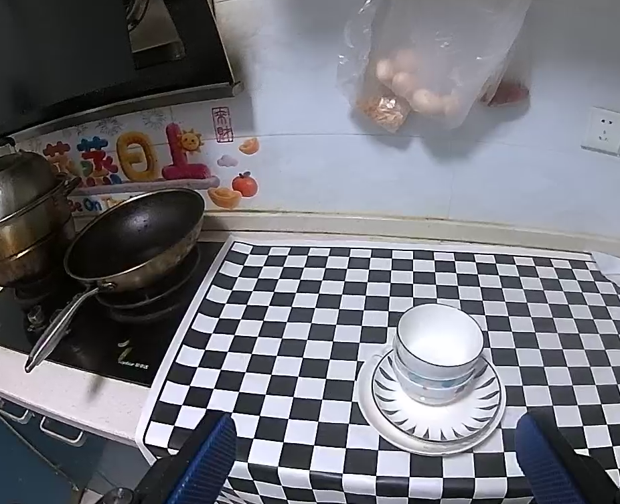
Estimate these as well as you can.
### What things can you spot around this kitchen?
Bowls, plates, checkered cloth, wok, metal pot, stove, hanging plastic bags, wall stickers, wall socket, gripper fingers

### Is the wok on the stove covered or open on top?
The wok is open on top, with no lid on it.

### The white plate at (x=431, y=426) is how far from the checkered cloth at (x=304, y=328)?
0.280 meters.

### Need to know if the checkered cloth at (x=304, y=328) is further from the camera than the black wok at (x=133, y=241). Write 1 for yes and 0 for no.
0

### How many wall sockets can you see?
There is one wall socket.

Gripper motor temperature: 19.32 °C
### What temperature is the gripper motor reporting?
The gripper motor is reporting 19.32 °C.

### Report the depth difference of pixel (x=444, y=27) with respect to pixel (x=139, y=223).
-0.297 meters.

